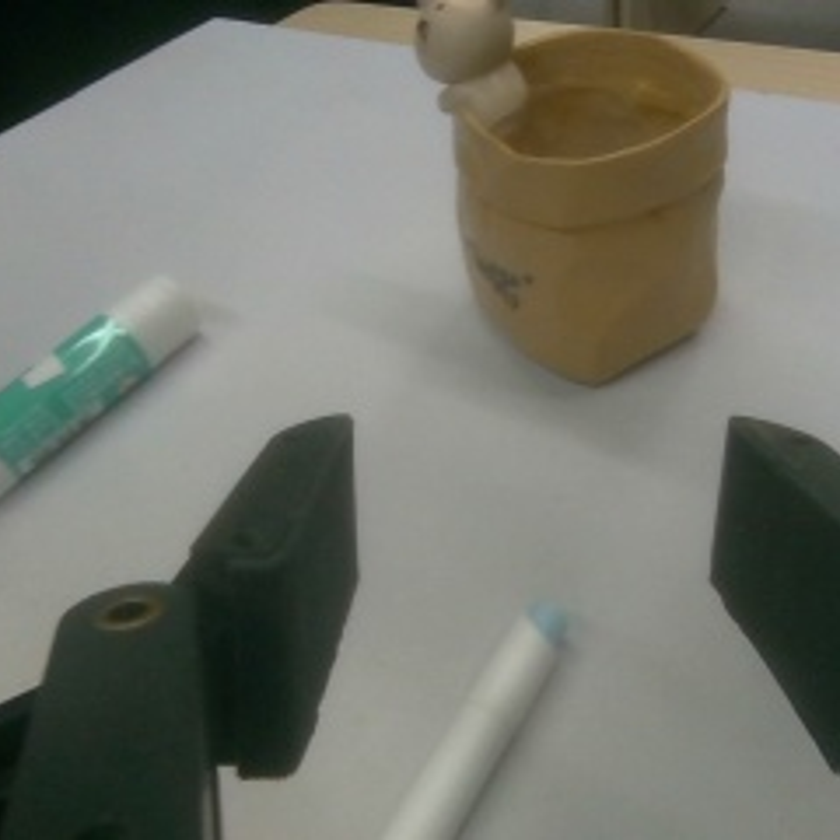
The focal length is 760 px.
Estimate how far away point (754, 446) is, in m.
0.09
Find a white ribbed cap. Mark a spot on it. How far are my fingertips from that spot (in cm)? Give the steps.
Where the fingertips would meet: pixel (527, 479), depth ≈ 11.2 cm
White ribbed cap: pixel (155, 313), depth ≈ 26.6 cm
Ahead = object depth − fingertip depth = 26.6 − 11.2 = 15.4 cm
Right of the fingertips ≈ -11.8 cm
Down from the fingertips ≈ -4.7 cm
Distance = √(ahead² + right² + down²) = √(15.4² + (-11.8)² + (-4.7)²) = 20.0 cm
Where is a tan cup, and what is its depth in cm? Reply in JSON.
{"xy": [589, 180], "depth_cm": 18.2}
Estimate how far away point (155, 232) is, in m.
0.34
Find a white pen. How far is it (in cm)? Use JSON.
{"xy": [439, 796], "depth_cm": 15.6}
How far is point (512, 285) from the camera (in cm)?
22.1
